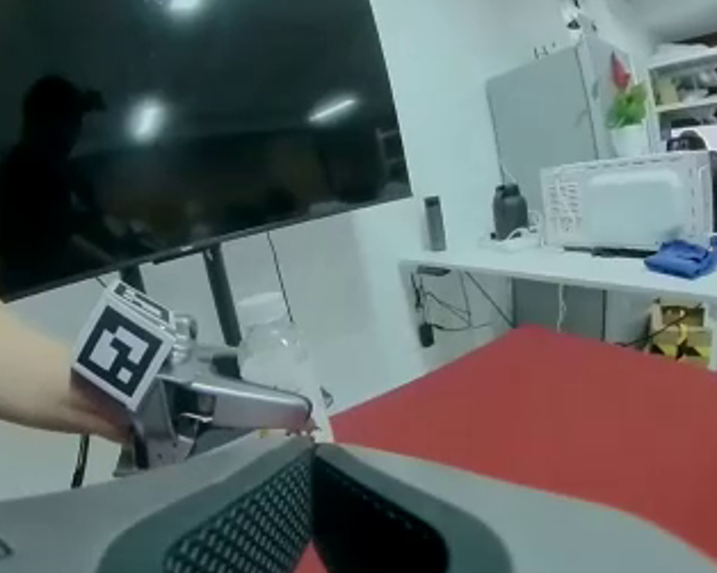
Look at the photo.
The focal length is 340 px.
Query: Point (471, 263) nearer to the lens than point (496, 398)?
Result: no
Query: Point (425, 414) nearer to the lens than point (597, 263)?
Result: yes
Query: Point (585, 281) nearer to the lens than point (535, 469)?
Result: no
